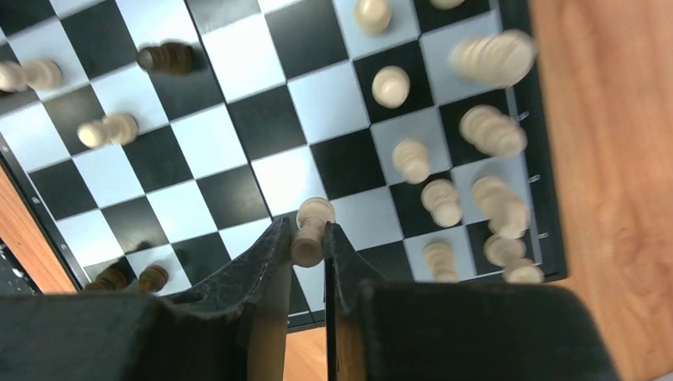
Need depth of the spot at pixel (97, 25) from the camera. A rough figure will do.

It's about 17 centimeters away.

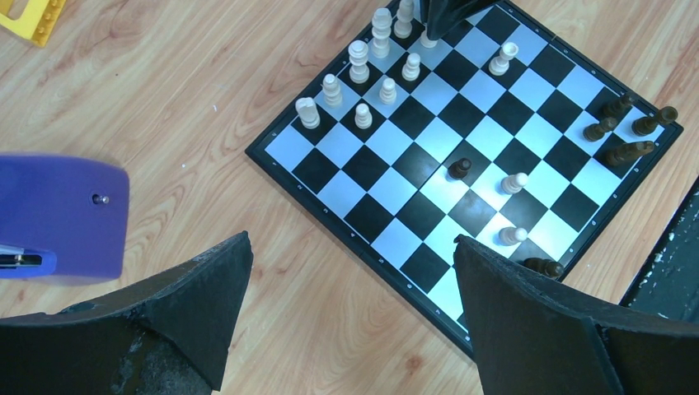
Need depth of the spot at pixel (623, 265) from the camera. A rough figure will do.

It's about 32 centimeters away.

